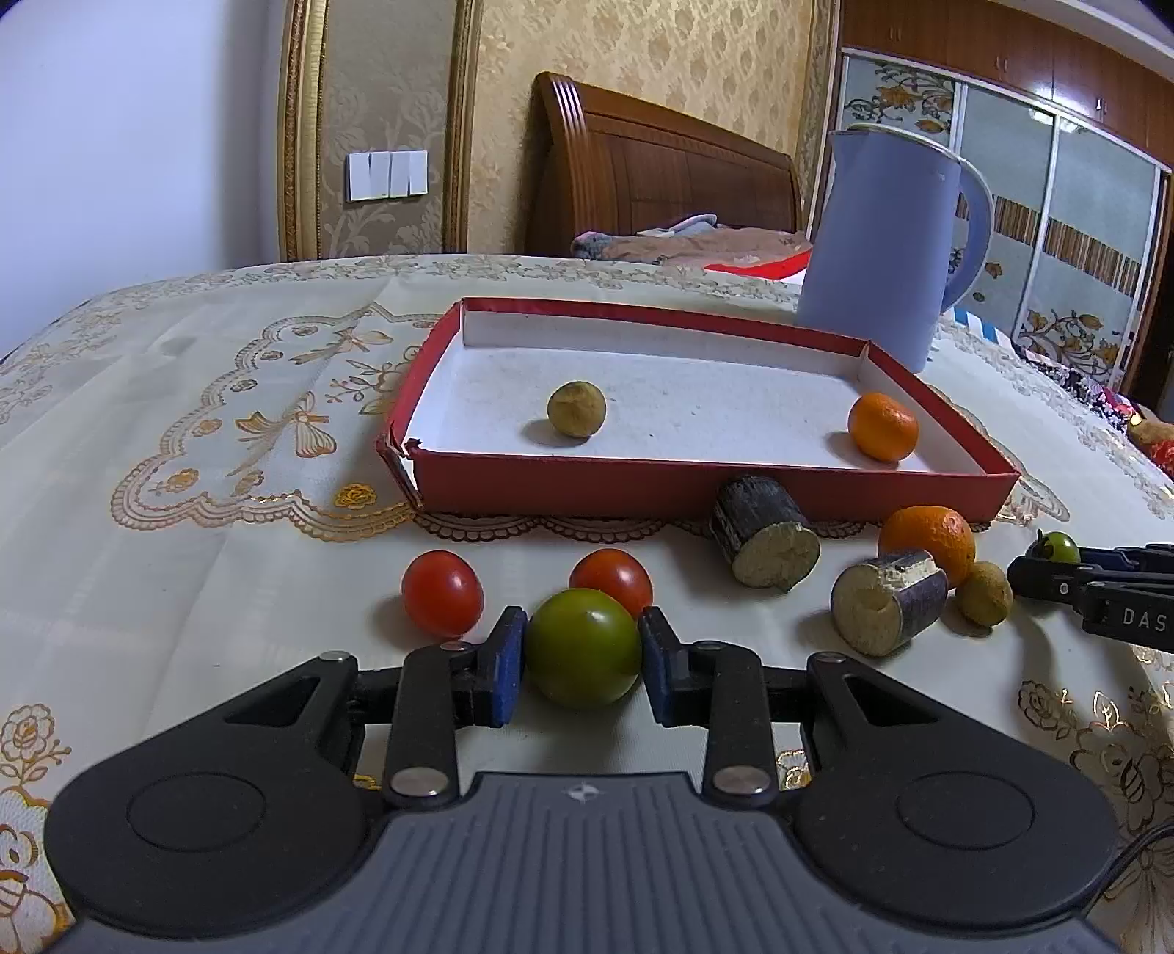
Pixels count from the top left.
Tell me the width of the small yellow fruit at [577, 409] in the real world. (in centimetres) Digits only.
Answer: 2.8
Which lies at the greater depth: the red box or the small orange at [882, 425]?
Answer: red box
